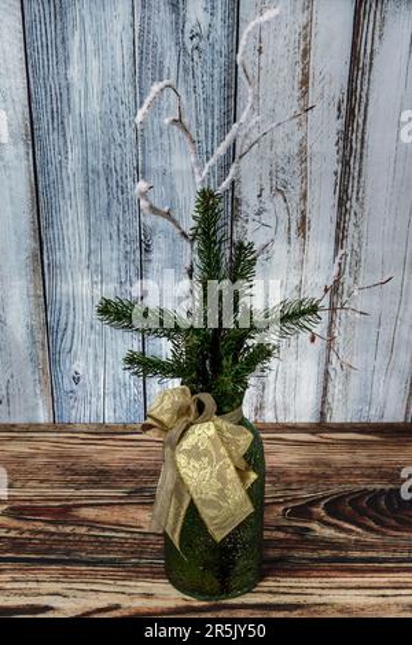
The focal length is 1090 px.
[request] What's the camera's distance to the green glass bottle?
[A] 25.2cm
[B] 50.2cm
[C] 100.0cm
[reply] [C] 100.0cm
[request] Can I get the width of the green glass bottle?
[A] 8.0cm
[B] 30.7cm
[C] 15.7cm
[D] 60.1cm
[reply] [A] 8.0cm
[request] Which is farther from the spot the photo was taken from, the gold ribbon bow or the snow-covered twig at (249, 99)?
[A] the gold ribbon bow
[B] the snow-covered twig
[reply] [B] the snow-covered twig
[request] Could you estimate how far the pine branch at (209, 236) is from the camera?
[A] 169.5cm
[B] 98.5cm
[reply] [B] 98.5cm
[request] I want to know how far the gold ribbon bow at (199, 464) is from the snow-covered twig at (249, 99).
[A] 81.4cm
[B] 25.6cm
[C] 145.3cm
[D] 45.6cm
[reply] [D] 45.6cm
